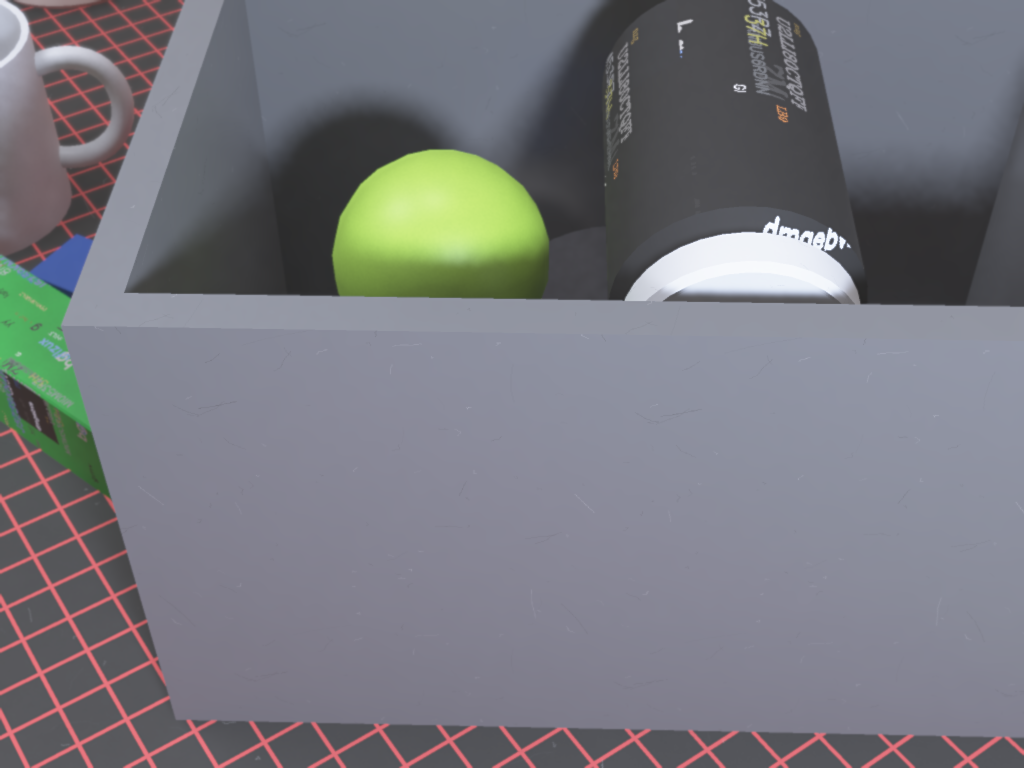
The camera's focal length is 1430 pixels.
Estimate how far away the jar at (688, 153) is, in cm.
40.9
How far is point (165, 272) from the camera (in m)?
0.393
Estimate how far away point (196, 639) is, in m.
0.432
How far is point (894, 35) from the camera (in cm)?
49.5
